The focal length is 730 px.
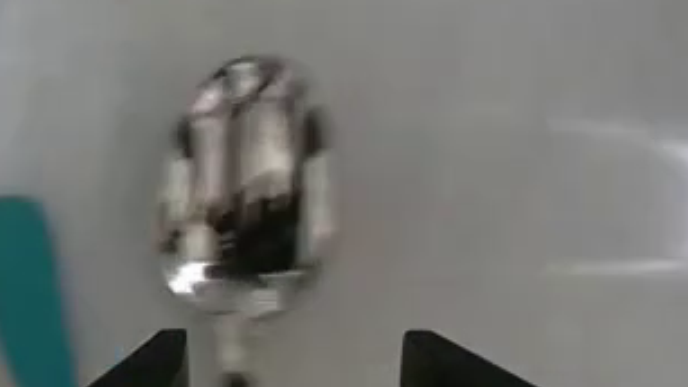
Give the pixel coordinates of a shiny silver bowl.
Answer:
[246,208]

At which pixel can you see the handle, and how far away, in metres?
(16,300), 0.163 metres

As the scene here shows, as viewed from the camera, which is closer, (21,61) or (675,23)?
(21,61)

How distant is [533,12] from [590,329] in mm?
91

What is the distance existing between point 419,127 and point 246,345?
0.073 meters

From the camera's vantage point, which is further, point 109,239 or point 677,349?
point 677,349

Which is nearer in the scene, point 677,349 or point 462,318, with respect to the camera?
point 462,318

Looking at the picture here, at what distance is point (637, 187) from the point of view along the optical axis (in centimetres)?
22.5

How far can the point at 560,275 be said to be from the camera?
21.7 cm

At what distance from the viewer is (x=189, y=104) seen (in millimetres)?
177

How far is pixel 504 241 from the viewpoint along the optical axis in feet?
0.688

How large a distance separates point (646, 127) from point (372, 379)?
0.107 metres

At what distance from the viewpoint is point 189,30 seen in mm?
176

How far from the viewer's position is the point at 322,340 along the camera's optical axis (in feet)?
0.629

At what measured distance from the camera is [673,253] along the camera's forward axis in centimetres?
23.0

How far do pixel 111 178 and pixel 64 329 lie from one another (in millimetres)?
38

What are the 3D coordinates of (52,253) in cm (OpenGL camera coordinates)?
(-7.0, -1.4, -16.6)

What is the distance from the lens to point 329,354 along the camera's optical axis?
193 millimetres

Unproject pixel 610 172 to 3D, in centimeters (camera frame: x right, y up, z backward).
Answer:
(7.4, 0.6, -22.1)
